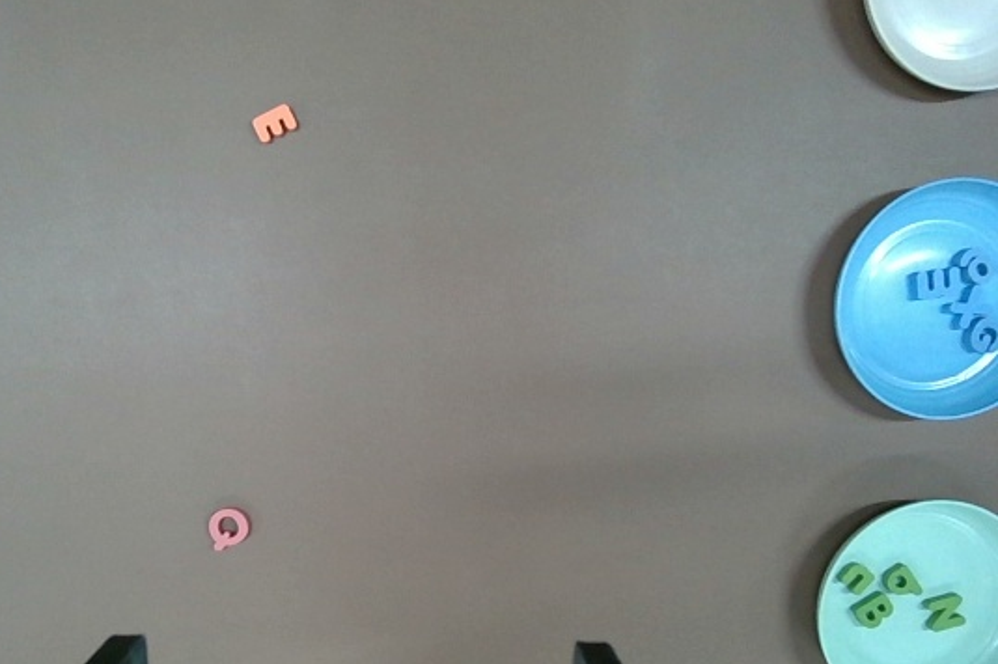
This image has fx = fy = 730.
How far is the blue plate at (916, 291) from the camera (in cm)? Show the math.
Actual span ≈ 18.8 cm
Edge pixels: (916, 189), (916, 416)
Span in pixels = 416 - 189 = 227 px
Depth = focal length * actual span / span in pixels = 730 * 18.8 / 227 = 60.5 cm
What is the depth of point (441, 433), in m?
0.614
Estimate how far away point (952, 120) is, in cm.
59.9
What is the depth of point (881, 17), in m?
0.568
